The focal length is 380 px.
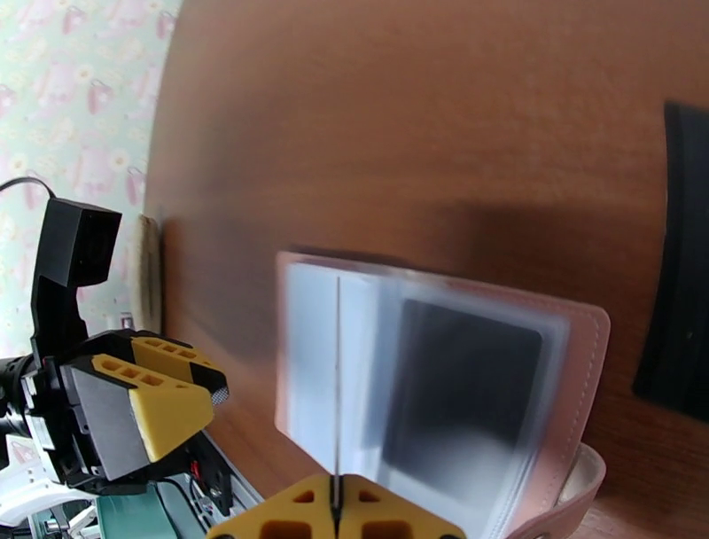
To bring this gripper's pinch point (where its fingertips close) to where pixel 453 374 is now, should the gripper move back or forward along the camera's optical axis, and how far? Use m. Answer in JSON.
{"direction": "forward", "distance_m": 0.023}

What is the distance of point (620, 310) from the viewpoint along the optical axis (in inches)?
3.14

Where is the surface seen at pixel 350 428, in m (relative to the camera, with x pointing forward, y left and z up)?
(0.153, -0.002, -0.057)

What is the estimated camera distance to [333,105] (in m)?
0.160

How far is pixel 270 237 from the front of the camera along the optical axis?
20.8cm

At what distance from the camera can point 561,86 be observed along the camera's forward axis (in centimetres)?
8.3

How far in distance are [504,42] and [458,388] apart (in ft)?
0.386

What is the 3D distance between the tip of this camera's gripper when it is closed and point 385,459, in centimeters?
5.2

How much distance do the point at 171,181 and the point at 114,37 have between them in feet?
1.278

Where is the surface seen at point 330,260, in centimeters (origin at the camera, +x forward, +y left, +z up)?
(16.9, 0.7, 1.6)

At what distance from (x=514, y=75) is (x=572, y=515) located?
0.129 m

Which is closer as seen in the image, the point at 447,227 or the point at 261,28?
the point at 447,227

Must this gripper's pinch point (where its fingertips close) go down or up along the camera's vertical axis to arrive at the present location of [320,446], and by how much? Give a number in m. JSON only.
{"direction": "down", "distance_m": 0.025}

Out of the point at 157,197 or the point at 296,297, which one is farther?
the point at 157,197

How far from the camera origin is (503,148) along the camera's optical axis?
103 millimetres

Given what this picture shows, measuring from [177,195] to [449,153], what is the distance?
31.4cm

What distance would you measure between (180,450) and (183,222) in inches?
9.47

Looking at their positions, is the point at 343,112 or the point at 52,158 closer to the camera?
the point at 343,112

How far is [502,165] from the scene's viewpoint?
0.104 meters

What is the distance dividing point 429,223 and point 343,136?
2.49 inches

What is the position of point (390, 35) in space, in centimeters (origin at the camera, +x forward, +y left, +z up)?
(13.0, -1.9, 11.2)

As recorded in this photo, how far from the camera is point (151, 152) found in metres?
0.461

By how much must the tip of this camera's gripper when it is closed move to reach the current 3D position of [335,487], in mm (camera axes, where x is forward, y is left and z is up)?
(-12, 5, 5)

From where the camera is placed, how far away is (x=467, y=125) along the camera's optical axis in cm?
11.1

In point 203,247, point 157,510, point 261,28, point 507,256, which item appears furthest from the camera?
point 157,510

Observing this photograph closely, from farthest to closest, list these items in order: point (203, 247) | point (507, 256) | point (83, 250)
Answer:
point (203, 247), point (83, 250), point (507, 256)

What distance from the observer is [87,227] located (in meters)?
0.143
